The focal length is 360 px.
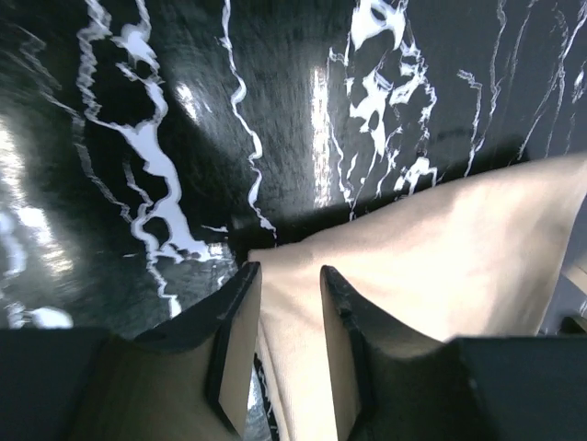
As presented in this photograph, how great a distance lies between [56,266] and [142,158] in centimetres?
5.0

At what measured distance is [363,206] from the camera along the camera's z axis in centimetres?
18.7

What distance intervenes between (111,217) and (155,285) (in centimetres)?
3.6

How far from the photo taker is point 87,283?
137 millimetres

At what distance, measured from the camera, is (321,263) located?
0.17 m

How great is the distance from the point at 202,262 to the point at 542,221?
21.9 cm

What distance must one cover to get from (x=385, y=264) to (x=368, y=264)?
1.2 centimetres

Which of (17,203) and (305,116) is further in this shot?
(305,116)

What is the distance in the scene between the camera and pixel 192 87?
0.406 feet

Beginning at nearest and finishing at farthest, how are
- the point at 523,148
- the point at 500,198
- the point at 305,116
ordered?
the point at 305,116 → the point at 500,198 → the point at 523,148

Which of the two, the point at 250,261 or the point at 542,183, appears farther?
the point at 542,183

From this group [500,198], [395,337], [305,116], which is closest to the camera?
[395,337]

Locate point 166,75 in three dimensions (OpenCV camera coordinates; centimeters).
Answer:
(-4.2, -4.8, 11.9)

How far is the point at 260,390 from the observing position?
0.21 meters

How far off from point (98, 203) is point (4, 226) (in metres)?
0.03

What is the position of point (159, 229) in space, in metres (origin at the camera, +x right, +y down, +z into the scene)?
(-0.053, 0.004, 0.141)

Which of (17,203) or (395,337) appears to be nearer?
(395,337)

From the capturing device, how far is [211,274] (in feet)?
0.53

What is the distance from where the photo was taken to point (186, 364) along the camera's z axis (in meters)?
0.05

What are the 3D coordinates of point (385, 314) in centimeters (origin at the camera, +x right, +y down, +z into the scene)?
(2.4, 2.4, 9.2)

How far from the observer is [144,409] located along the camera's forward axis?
41 millimetres

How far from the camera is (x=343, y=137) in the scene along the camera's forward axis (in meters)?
0.16

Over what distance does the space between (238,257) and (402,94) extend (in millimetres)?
107
